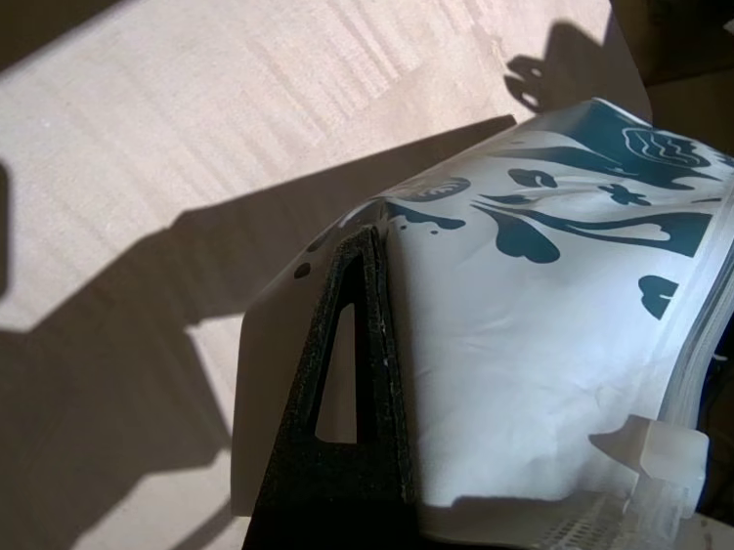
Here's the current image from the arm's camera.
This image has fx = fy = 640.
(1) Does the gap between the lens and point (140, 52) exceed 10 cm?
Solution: Yes.
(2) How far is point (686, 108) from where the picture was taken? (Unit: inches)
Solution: 57.2 in.
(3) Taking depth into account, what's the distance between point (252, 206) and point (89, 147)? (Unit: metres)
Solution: 0.063 m.
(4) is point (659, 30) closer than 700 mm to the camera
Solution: No.
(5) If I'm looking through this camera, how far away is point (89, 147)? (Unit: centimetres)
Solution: 21.1 cm.
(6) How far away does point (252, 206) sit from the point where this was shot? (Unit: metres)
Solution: 0.245 m.
